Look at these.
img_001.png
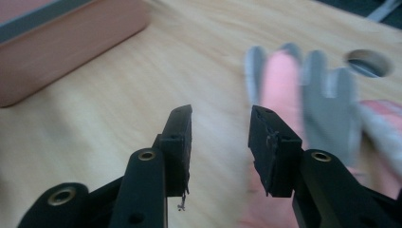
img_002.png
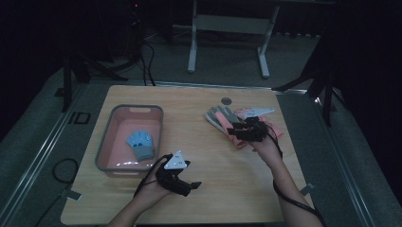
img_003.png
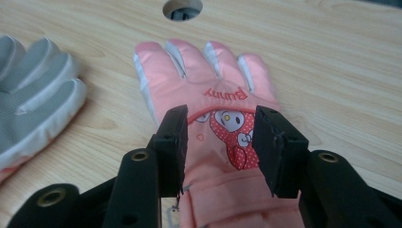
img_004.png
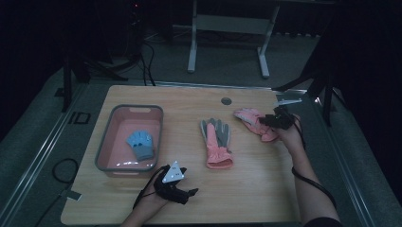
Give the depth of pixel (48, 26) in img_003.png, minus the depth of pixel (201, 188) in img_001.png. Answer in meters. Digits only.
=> 0.070
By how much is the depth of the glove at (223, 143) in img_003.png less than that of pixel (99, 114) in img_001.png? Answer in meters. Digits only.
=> 0.123
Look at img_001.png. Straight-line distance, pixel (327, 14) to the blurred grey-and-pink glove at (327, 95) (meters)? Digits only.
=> 0.195
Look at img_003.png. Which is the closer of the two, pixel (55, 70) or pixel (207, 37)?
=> pixel (55, 70)
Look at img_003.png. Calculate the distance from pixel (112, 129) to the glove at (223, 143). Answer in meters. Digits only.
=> 0.111
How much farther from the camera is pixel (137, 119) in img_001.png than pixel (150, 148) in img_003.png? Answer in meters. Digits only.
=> 0.162
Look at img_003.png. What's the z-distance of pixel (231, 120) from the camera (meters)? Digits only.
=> 0.130
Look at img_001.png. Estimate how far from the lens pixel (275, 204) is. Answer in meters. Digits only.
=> 0.171
